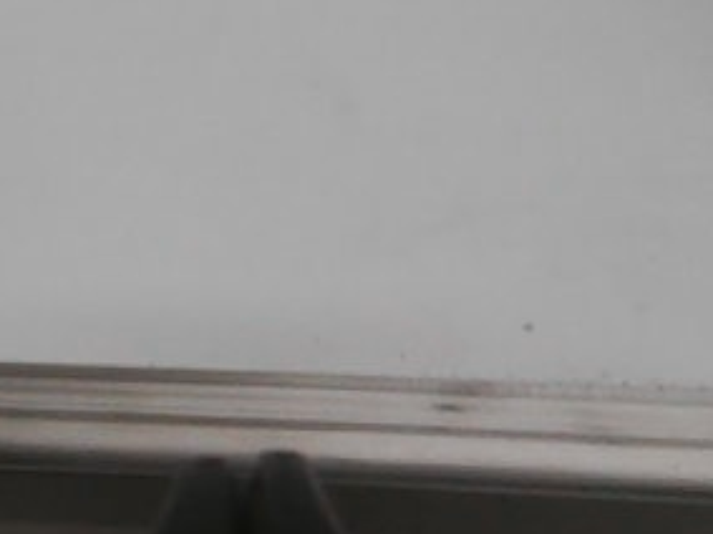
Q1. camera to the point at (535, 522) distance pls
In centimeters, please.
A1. Estimated at 26 centimeters.

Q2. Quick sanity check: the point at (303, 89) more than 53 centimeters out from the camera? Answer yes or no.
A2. No.

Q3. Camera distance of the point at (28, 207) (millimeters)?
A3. 256 millimeters, roughly.

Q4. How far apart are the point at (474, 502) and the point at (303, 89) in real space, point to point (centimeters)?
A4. Roughly 9 centimeters.

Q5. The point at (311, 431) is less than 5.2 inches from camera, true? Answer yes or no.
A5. No.

